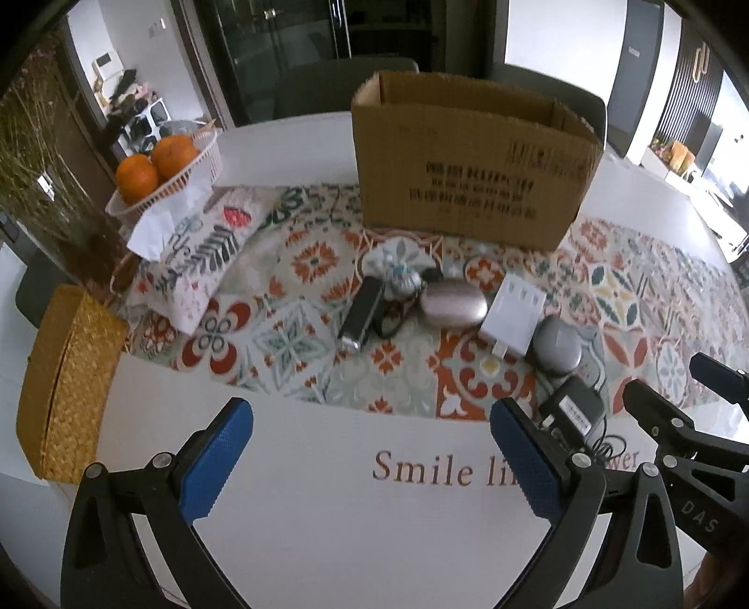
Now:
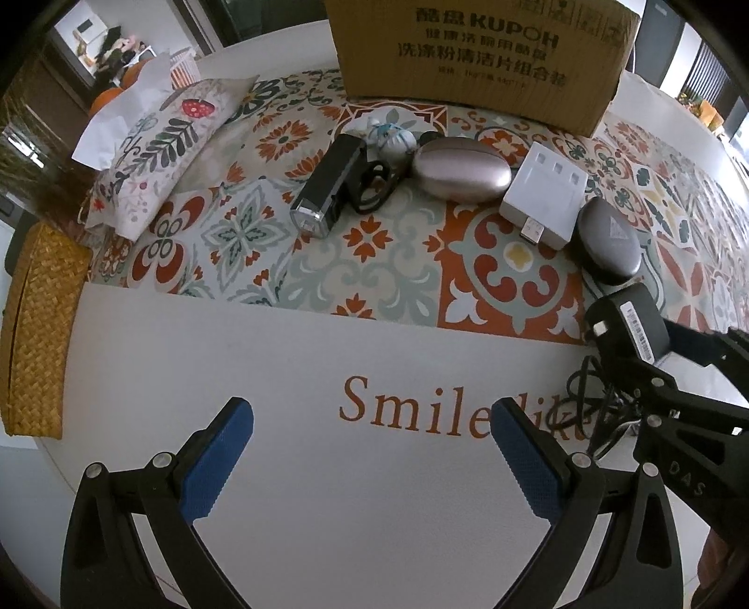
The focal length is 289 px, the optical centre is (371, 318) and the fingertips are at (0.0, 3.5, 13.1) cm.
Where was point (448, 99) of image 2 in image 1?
[443, 230]
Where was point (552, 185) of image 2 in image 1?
[517, 309]
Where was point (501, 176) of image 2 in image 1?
[480, 309]
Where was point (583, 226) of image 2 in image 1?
[536, 340]
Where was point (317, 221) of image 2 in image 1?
[355, 348]
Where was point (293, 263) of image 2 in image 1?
[335, 373]
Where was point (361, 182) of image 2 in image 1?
[383, 316]
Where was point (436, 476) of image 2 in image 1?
[437, 511]
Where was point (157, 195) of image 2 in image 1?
[207, 296]
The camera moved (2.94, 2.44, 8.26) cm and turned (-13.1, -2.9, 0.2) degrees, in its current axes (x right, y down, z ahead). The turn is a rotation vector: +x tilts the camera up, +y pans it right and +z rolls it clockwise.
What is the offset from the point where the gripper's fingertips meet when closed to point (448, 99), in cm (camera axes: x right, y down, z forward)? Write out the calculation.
Same point in image 1: (443, 230)
Lens distortion: too large to triangulate
Depth ≈ 18.9 cm
Right of the camera ≈ 6.7 cm
Down from the camera ≈ -18.9 cm
Offset = (right, down, depth) - fingertips = (6.7, -18.9, 18.9) - (0.0, 3.5, 13.1) = (6.7, -22.4, 5.8) cm
Would closing now pinch that exact spot? no
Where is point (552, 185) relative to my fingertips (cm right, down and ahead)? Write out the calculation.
Same point in image 1: (517, 309)
Lens distortion: too large to triangulate
Depth ≈ 14.6 cm
Right of the camera ≈ 11.8 cm
Down from the camera ≈ -8.7 cm
Offset = (right, down, depth) - fingertips = (11.8, -8.7, 14.6) - (0.0, 3.5, 13.1) = (11.8, -12.2, 1.5) cm
Would closing now pinch that exact spot? no
